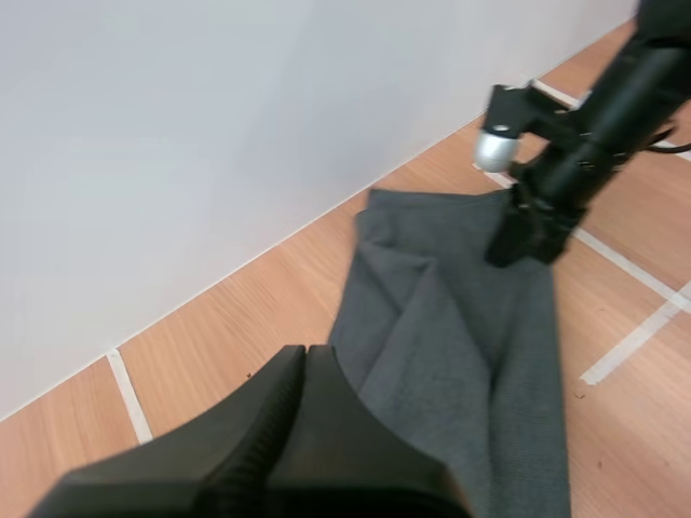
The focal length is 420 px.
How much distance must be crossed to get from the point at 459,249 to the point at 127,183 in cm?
30.8

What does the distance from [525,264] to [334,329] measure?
0.196 meters

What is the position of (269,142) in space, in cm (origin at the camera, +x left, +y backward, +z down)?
(7.4, -38.0, -10.0)

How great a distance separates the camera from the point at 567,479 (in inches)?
11.68

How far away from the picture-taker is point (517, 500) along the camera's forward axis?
296 millimetres

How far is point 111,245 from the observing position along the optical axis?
35.2cm

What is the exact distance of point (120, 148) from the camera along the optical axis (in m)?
0.302

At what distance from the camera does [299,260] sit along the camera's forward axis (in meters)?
0.459

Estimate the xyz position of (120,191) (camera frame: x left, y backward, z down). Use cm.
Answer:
(17.9, -32.4, -4.8)

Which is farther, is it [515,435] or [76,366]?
[76,366]

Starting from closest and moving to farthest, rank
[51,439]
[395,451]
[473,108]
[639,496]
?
[395,451] → [639,496] → [51,439] → [473,108]

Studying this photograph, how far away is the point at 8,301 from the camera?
33.0cm

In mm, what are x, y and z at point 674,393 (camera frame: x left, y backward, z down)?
(-251, -325, 109)

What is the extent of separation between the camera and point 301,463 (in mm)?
56

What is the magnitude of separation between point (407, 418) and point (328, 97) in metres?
0.288

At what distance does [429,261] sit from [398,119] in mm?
161

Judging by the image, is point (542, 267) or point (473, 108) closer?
point (542, 267)

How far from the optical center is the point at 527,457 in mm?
309

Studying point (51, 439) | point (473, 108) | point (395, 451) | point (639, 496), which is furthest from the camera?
point (473, 108)

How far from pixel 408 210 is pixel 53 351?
1.241ft

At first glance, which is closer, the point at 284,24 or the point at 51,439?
the point at 284,24

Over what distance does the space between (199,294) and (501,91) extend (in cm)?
35.3

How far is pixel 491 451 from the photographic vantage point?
0.315 m
